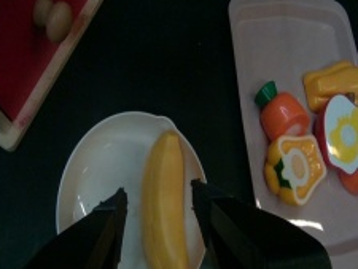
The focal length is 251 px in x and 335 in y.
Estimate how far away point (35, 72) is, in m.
0.22
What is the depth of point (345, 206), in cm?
25.6
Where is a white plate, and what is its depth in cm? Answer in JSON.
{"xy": [91, 190], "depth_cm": 21.5}
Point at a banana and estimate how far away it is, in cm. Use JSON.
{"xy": [172, 206], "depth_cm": 19.8}
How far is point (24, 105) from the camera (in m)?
0.22
